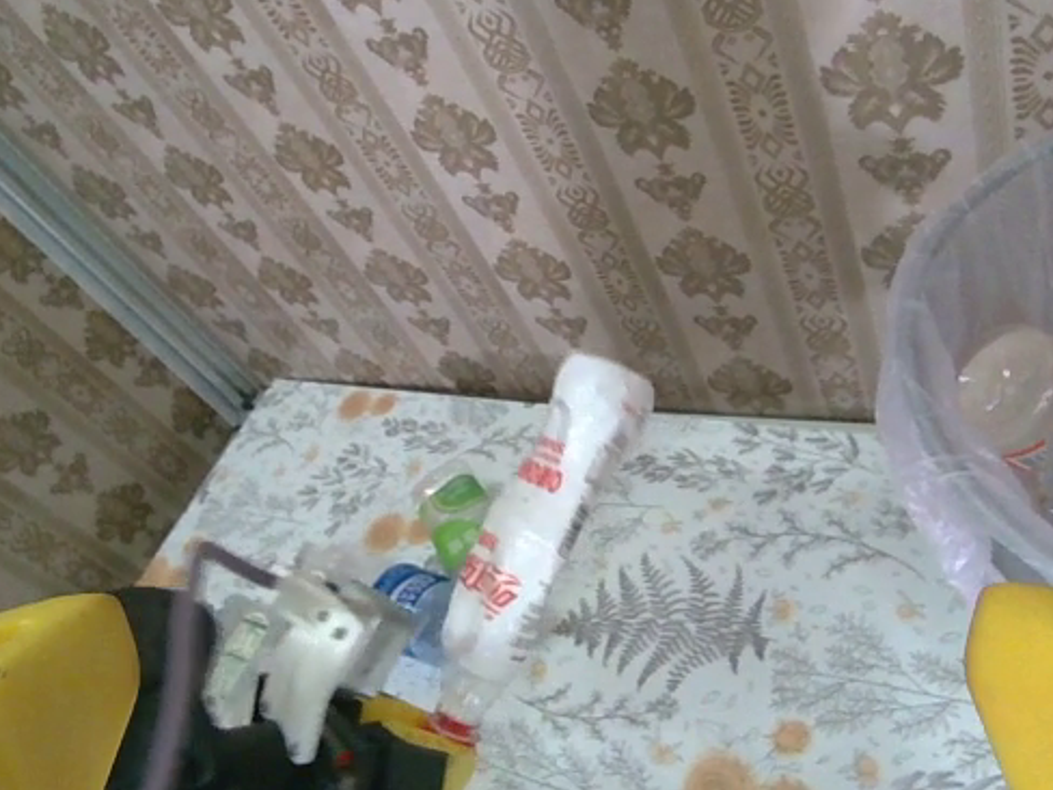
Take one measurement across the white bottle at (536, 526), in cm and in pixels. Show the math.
Physical size ≈ 22.3 cm
Edge pixels: (438, 729), (616, 364)
Size in the image = √((616 - 438)² + (729 - 364)²) = 406 px
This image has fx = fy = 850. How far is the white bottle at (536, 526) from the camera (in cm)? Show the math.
Distance from the camera = focal length × physical size / size in the image = 850 × 22.3 / 406 = 46.7 cm
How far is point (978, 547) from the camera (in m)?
0.287
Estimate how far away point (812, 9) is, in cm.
42.1
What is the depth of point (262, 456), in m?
0.905
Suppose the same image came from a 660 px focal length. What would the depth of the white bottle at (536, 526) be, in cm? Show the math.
Distance from the camera = focal length × physical size / size in the image = 660 × 22.3 / 406 = 36.3 cm
